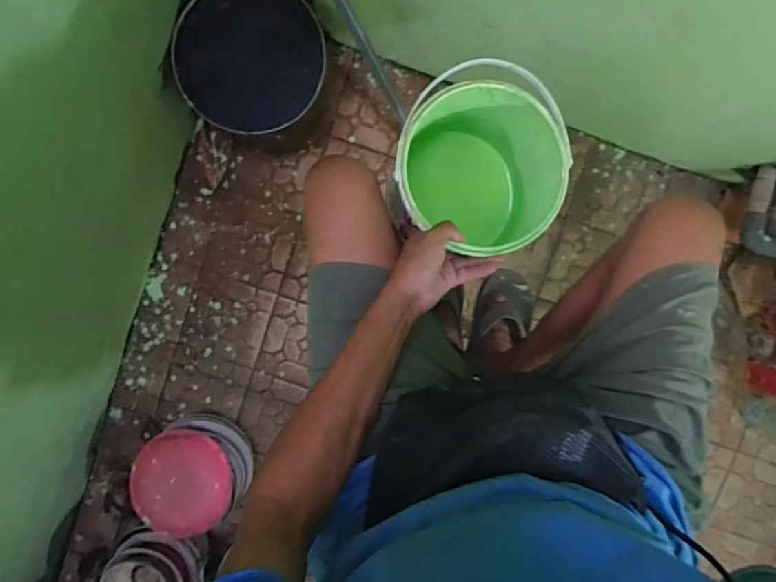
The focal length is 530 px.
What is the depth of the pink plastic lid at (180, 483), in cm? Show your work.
Edges: (180, 429), (180, 538)
Real span ≈ 24.2 cm
Apparent span = 538 - 429 = 109 px
Distance = focal length · real span / apparent span = 530 · 24.2 / 109 = 117.7 cm
